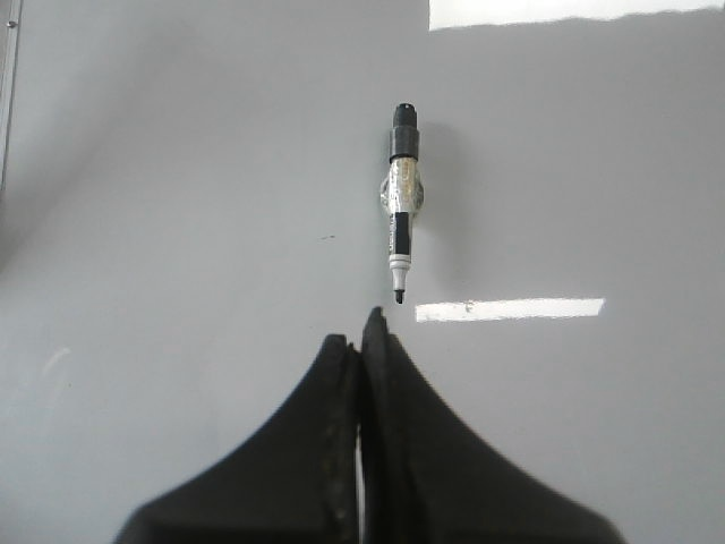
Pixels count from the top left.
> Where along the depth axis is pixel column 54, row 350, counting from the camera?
About 37.3 centimeters
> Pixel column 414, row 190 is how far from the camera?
About 37.0 centimeters
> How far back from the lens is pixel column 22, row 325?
About 37.8 centimeters
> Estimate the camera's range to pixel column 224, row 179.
About 39.5 centimeters
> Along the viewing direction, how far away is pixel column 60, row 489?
About 35.5 centimeters
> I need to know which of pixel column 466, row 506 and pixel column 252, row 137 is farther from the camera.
Pixel column 252, row 137
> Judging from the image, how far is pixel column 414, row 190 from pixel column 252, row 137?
About 12.5 centimeters
